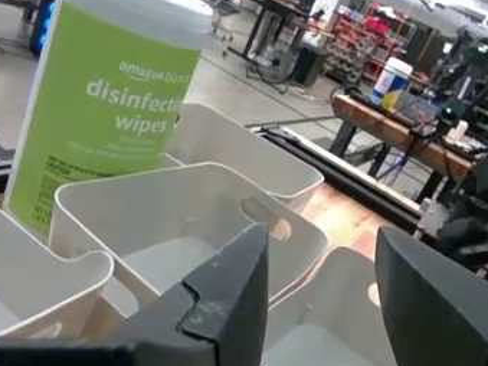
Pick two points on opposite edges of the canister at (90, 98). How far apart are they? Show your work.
Real span ≈ 10.2 cm
Opposite edges: (33, 80), (174, 125)
Span in the image = √((174 - 33)² + (125 - 80)²) = 148 px
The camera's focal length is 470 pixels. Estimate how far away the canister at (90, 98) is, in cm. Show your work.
Depth = focal length · real span / span in the image = 470 · 10.2 / 148 = 32.4 cm
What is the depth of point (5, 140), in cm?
214.8
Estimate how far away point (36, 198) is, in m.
0.339
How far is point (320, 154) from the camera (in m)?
0.878
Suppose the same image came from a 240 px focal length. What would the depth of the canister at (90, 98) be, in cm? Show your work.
Depth = focal length · real span / span in the image = 240 · 10.2 / 148 = 16.5 cm
